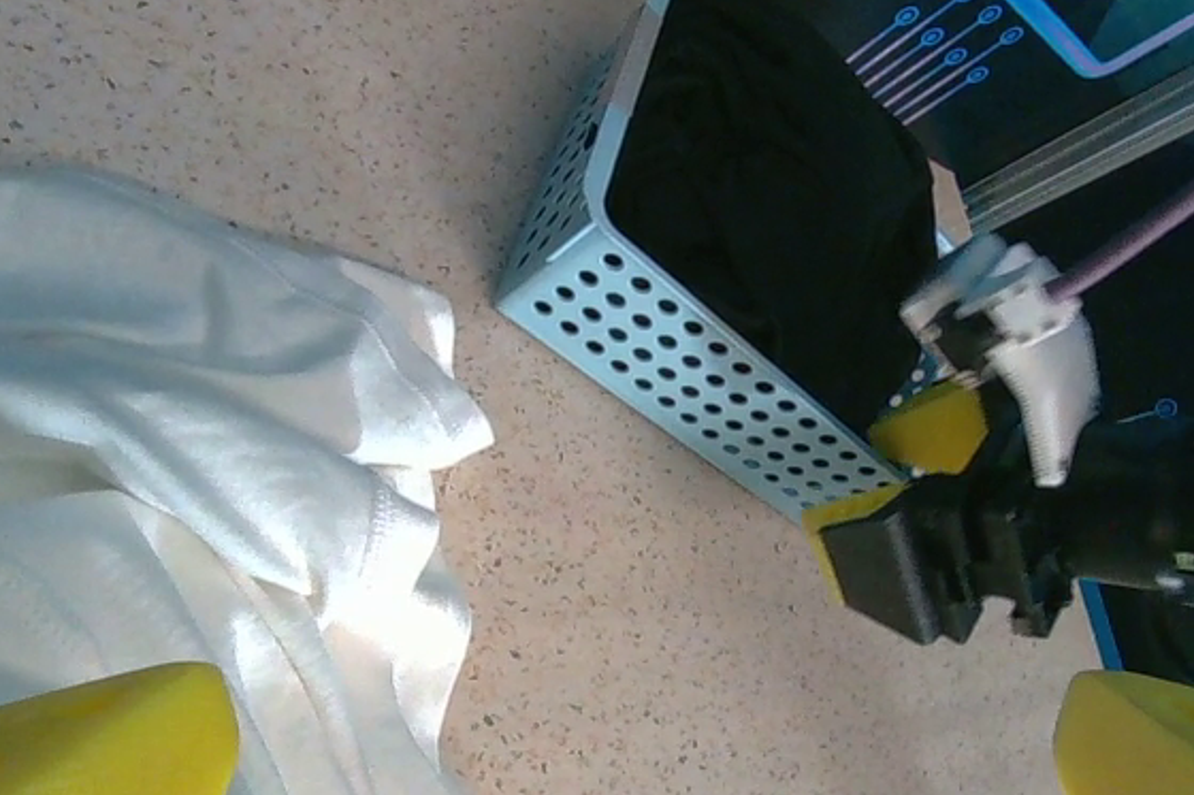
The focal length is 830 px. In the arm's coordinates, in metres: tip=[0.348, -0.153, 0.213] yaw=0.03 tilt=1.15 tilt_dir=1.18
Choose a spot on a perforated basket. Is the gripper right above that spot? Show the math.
Perforated basket: pixel (581, 288)
Where the gripper would land: (262, 772)
Error right in the picture ≈ 0.096 m
Error up in the picture ≈ 0.187 m
Picture right, in the arm's axes = (cos(yaw), sin(yaw)) = (cos(0.03), sin(0.03)) = (1.000, 0.030)
Picture up, in the arm's axes = (-sin(yaw), cos(yaw)) = (-0.030, 1.000)
Move = error right · picture right + error up · picture up = 0.096 · (1.000, 0.030) + 0.187 · (-0.030, 1.000) = (0.090, 0.190) m
New position = tip + move = (0.348, -0.153) + (0.090, 0.190) = (0.438, 0.037) m
Distance to move = √(0.090² + 0.190²) = 0.210 m
Lined up (within 0.02 m)? 0.210 ≥ 0.02, so no
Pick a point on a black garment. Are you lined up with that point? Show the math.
Black garment: pixel (766, 182)
Where the gripper would land: (262, 772)
Error right in the picture ≈ 0.170 m
Error up in the picture ≈ 0.264 m
Picture right, in the arm's axes = (cos(yaw), sin(yaw)) = (cos(0.03), sin(0.03)) = (1.000, 0.030)
Picture up, in the arm's axes = (-sin(yaw), cos(yaw)) = (-0.030, 1.000)
Move = error right · picture right + error up · picture up = 0.170 · (1.000, 0.030) + 0.264 · (-0.030, 1.000) = (0.162, 0.269) m
New position = tip + move = (0.348, -0.153) + (0.162, 0.269) = (0.510, 0.116) m
Distance to move = √(0.162² + 0.269²) = 0.314 m
Lined up (within 0.02 m)? 0.314 ≥ 0.02, so no
